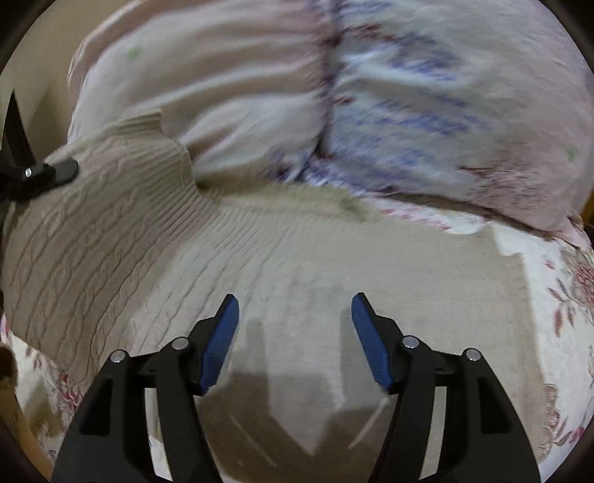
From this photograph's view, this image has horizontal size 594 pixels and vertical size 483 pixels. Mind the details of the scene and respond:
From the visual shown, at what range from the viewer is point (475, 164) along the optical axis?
0.173 m

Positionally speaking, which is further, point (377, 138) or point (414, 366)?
point (377, 138)

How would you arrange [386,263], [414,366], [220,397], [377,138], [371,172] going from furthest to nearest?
[371,172] → [377,138] → [386,263] → [220,397] → [414,366]

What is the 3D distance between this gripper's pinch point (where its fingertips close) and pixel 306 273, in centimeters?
4.7

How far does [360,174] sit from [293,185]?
0.241 feet

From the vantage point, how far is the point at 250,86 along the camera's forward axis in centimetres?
18.4

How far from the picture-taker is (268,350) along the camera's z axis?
5.11 inches

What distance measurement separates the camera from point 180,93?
0.575 feet

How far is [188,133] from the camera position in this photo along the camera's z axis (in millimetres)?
204

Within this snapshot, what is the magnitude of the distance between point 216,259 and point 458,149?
0.253m

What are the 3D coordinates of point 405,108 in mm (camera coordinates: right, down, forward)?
(104, -127, 171)

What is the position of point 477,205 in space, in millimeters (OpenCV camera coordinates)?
(218, -45, 208)

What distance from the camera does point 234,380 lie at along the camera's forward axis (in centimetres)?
11.3

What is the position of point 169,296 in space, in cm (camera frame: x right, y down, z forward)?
(-9.5, 4.0, 14.9)

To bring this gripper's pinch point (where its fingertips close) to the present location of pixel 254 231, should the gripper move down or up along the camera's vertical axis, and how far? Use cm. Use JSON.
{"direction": "up", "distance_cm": 4.7}

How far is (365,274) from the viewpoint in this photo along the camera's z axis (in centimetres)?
17.0

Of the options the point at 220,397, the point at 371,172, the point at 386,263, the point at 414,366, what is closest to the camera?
the point at 414,366

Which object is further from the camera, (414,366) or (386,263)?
(386,263)

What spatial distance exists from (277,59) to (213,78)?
67 millimetres

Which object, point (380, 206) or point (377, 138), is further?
point (380, 206)

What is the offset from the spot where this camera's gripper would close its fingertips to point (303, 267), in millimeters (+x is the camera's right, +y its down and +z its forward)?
(4, -17, 49)

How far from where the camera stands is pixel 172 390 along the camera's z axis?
0.051 meters

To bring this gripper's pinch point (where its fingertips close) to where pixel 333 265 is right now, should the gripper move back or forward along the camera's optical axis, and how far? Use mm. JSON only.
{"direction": "forward", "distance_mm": 49}

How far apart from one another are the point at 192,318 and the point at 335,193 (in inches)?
6.78

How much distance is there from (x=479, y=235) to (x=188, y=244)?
29.5 centimetres

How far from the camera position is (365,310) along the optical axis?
0.101 metres

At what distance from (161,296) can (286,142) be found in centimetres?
18.1
